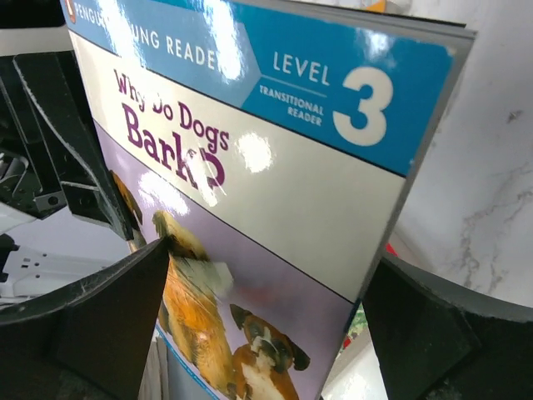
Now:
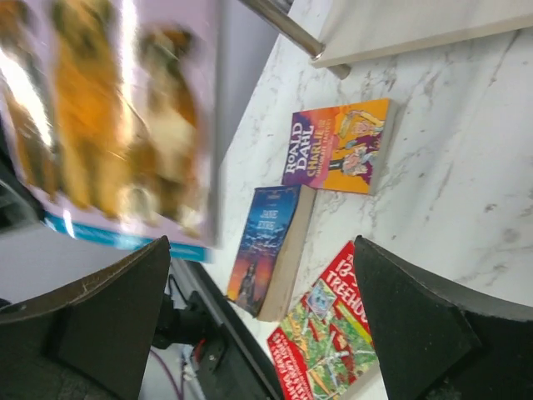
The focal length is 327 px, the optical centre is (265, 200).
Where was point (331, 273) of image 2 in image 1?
hidden
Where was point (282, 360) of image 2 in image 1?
hidden
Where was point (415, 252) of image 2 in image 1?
[420, 187]
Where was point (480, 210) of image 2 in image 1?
[500, 121]
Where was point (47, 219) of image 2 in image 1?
moved
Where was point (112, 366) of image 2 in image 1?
on the gripper
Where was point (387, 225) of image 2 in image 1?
hidden
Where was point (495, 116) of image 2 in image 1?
out of view
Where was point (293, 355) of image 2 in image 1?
hidden
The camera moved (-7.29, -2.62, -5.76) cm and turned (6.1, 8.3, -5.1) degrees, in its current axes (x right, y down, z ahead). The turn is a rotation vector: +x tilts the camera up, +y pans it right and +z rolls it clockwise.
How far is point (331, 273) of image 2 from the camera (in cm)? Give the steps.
Match in image 1: hidden, so can't triangulate
Estimated depth ≈ 41.4 cm
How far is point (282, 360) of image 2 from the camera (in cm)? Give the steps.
Match in image 1: hidden, so can't triangulate
Estimated depth ≈ 43.2 cm
